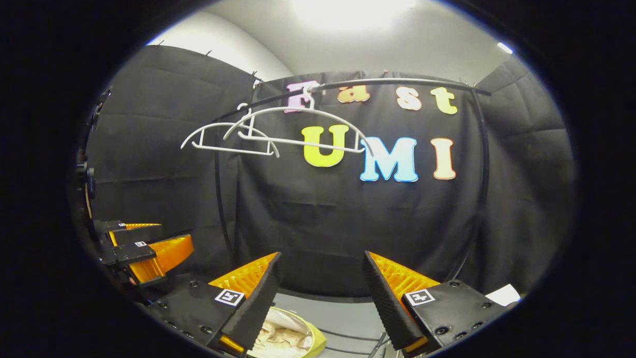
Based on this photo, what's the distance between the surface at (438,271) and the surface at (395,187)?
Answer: Around 772 mm.
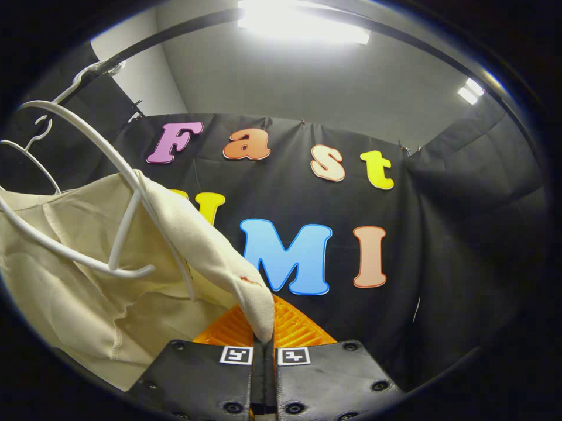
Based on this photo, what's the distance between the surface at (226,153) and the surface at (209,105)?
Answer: Around 2287 mm.
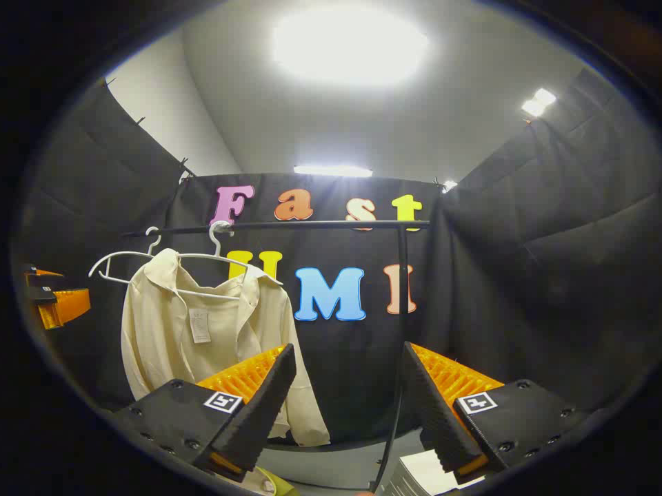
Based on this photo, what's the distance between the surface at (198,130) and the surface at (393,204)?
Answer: Around 2675 mm.
